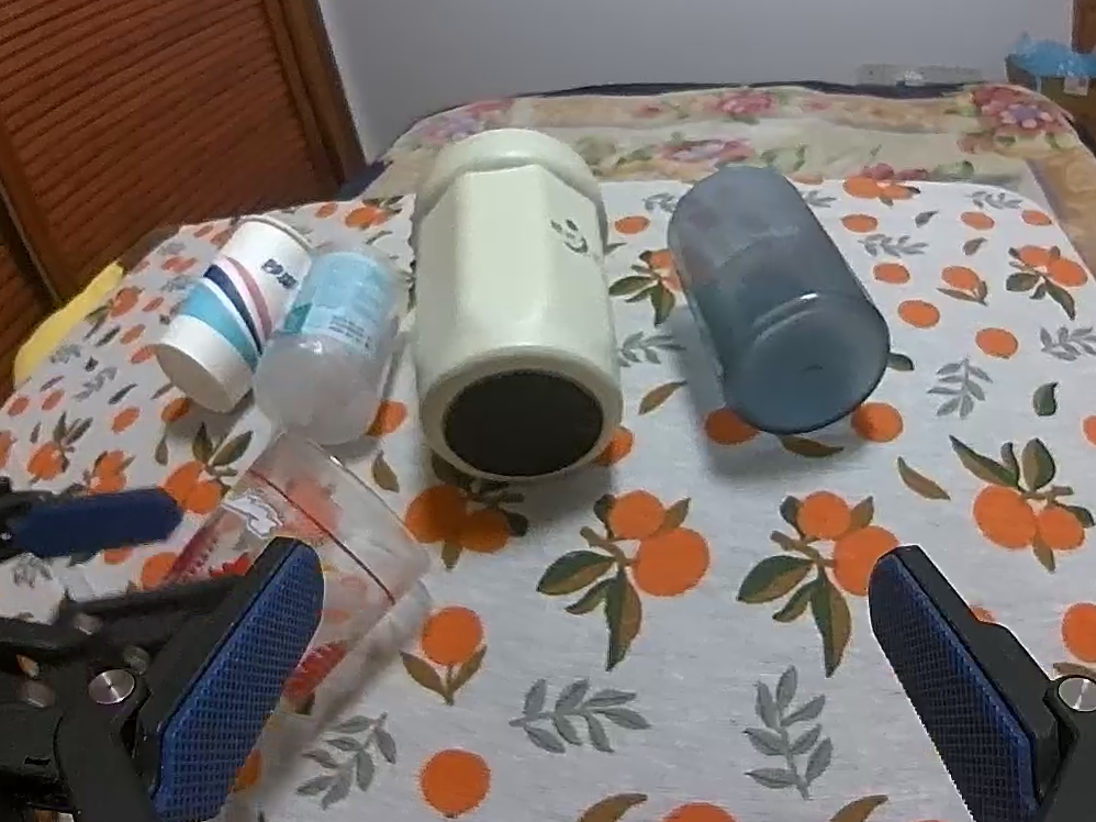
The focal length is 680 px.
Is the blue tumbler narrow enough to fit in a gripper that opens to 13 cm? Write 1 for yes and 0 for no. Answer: 1
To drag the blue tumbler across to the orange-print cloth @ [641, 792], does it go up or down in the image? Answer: Down.
